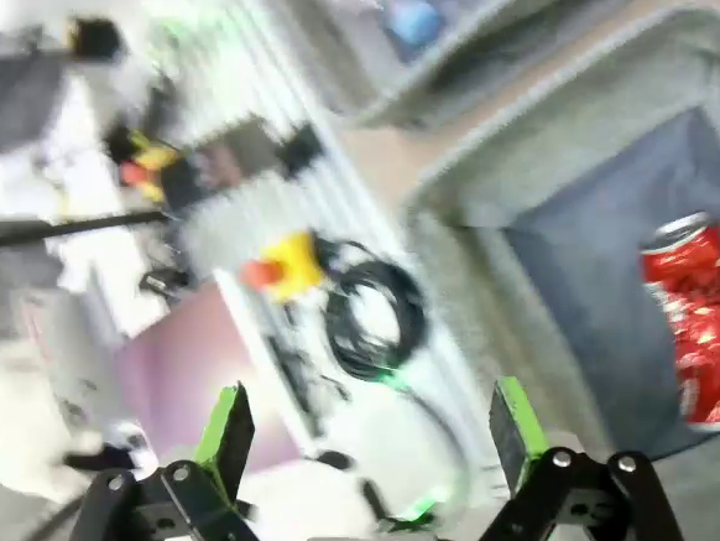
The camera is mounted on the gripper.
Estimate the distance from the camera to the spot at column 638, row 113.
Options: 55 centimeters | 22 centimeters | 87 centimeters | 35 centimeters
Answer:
22 centimeters
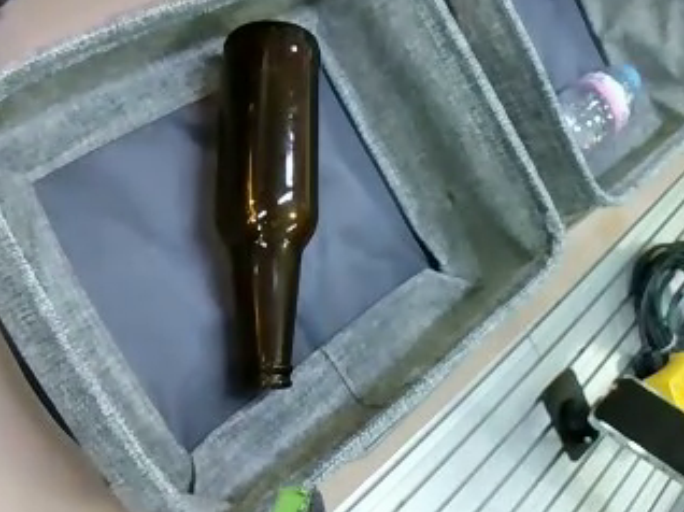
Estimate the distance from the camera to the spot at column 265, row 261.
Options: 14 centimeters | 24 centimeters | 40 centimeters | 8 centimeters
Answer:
40 centimeters
